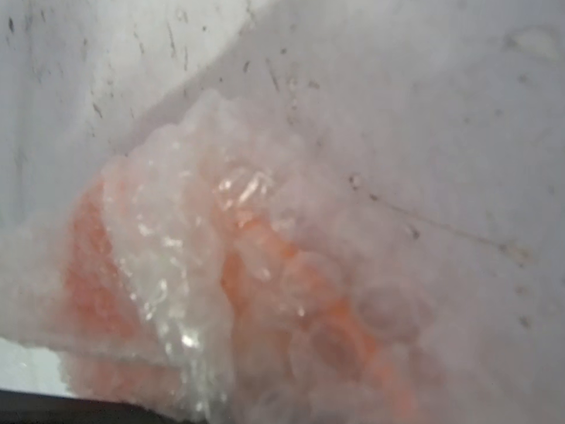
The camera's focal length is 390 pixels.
Input: How far does the camera sit from point (360, 171) in cm?
Output: about 8.1 centimetres
Input: I want to know how far point (500, 14) is from the camera. I need it in cm.
Output: about 5.9 centimetres
Input: Please determine how far apart point (564, 98) and point (300, 91) are. I need it in cm.
Output: about 4.6 centimetres
Input: Estimate how far from the lens point (452, 236) is. I need it in cm.
Output: about 7.3 centimetres
Input: Depth reading at point (564, 98) in cm?
Output: about 5.8 centimetres
Input: Quick one: depth of point (14, 63) in cm?
Output: about 18.5 centimetres
Input: Give the depth of point (185, 0) relative to the camera. I need it in cm.
Output: about 9.8 centimetres
